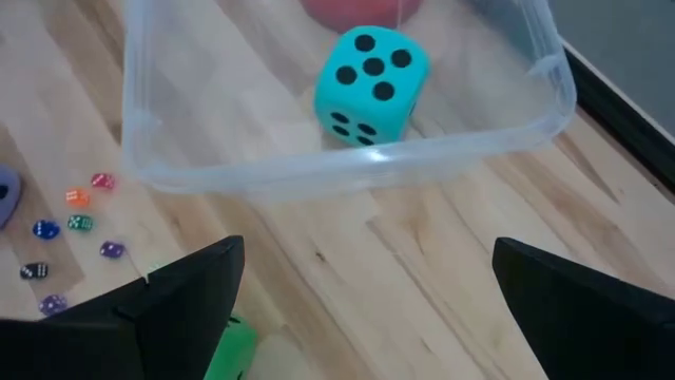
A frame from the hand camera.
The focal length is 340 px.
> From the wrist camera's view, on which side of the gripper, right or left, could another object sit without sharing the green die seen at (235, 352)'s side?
right
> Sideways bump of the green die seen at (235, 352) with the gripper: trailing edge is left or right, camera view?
right
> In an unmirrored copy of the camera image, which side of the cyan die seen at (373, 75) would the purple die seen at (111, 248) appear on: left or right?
left
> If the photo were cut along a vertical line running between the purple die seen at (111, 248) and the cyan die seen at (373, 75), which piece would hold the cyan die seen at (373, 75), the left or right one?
right
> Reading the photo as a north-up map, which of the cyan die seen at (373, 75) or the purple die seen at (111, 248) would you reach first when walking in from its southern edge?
the purple die
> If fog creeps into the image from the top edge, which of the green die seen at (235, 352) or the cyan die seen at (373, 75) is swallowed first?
the cyan die
